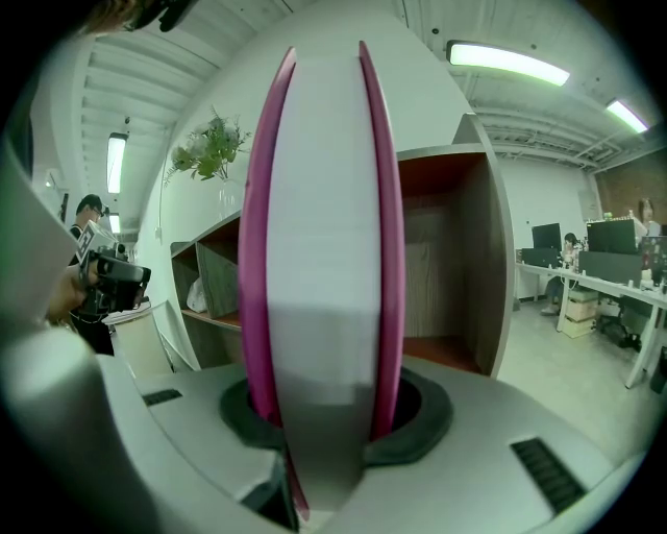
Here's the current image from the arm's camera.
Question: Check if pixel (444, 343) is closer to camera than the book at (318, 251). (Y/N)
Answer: N

